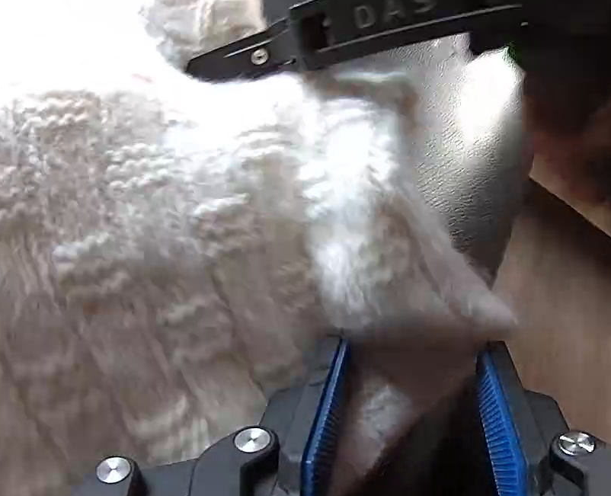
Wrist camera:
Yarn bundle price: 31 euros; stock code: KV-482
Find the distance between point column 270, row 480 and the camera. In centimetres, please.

~8 centimetres

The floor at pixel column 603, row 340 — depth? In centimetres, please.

~98 centimetres

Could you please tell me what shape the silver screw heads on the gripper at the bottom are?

Round

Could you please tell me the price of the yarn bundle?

The yarn bundle costs 31 euros.

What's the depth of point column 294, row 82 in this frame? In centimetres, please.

~13 centimetres

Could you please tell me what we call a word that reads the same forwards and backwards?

A palindrome

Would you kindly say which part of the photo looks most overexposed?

The upper left

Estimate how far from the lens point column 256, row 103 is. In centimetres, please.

~13 centimetres

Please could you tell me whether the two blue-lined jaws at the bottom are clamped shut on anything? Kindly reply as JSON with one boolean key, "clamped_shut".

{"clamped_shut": false}

